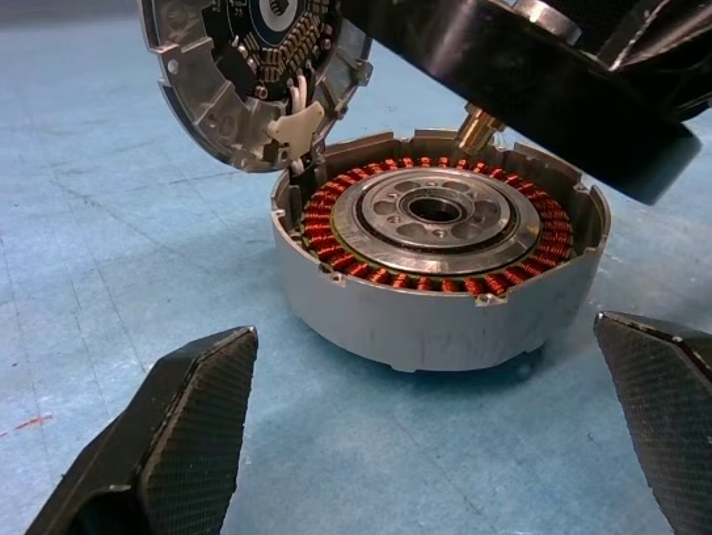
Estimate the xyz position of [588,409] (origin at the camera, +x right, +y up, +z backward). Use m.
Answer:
(0.060, -0.037, -0.131)

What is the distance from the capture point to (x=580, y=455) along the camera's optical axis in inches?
4.73

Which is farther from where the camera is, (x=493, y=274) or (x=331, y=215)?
(x=331, y=215)

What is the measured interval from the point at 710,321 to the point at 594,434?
0.066 m

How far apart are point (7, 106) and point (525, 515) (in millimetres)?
322

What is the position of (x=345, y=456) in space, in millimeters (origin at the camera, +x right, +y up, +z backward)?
(-2, -44, -121)

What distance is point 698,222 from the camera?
20.1cm

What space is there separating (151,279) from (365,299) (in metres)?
0.088

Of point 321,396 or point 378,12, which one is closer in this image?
point 378,12

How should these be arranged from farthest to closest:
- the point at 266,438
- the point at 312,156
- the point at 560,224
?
the point at 312,156 → the point at 560,224 → the point at 266,438

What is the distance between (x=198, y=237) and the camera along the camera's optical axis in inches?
7.55

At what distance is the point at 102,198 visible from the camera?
0.703 ft

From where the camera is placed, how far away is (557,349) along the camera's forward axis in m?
0.148

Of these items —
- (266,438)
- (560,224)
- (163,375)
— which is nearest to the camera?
(163,375)

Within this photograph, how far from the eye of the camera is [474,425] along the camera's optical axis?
0.418 ft

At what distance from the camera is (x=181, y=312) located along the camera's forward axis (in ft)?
0.528

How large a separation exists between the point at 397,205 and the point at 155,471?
107 millimetres

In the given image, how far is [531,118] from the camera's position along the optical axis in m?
0.086

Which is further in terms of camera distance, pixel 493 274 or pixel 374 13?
pixel 493 274

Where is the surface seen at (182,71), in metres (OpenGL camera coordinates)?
(-0.038, 0.044, -0.116)

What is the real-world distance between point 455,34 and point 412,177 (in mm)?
84

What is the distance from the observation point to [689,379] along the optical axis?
0.235ft
